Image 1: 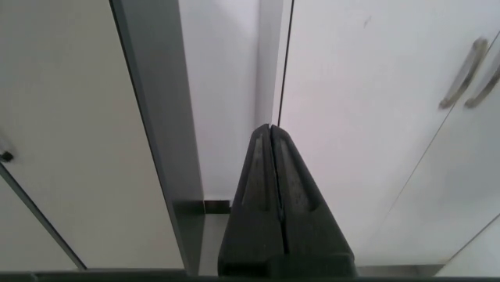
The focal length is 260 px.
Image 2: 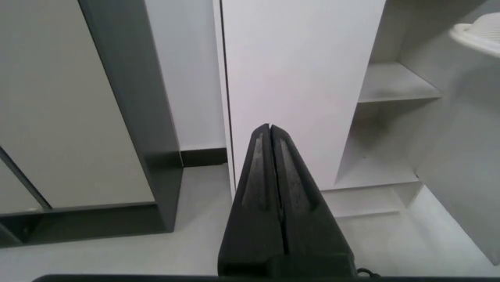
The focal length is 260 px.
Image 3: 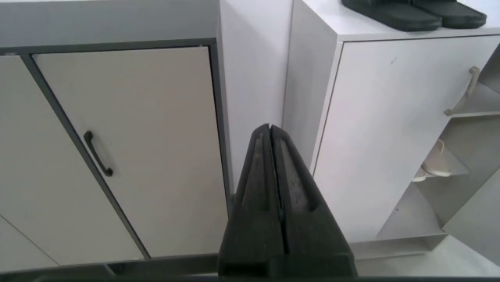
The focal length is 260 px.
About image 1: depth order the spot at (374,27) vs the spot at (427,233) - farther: The spot at (427,233).
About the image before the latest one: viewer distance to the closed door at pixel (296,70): 0.43 meters.
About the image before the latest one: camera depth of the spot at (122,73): 0.45 meters.
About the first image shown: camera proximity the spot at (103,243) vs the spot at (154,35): The spot at (154,35).
